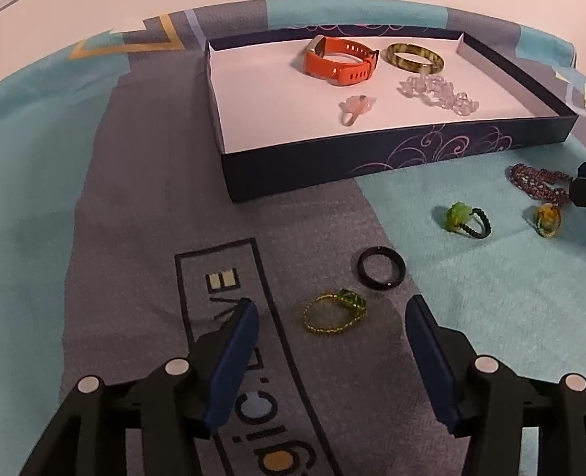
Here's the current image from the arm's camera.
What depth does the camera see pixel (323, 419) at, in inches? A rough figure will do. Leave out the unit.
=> 4
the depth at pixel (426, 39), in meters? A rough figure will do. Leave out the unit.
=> 0.29
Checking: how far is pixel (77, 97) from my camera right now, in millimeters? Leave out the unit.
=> 264
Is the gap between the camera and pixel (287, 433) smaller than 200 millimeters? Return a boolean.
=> true
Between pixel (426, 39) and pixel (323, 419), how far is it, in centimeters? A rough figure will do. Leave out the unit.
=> 37
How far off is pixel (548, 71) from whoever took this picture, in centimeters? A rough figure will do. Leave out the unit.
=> 32
